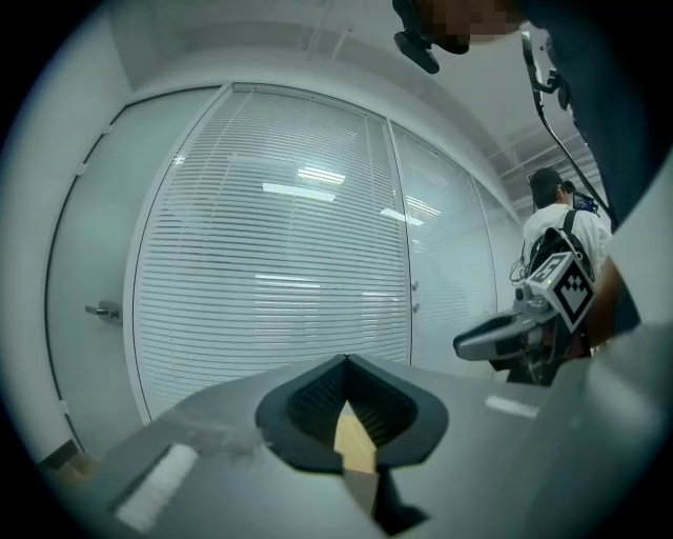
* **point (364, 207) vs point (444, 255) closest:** point (364, 207)
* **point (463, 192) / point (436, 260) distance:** 962 mm
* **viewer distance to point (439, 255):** 848 mm
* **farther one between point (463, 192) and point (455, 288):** point (463, 192)
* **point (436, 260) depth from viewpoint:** 833 mm
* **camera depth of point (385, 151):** 834 mm
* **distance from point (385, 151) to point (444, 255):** 744 mm
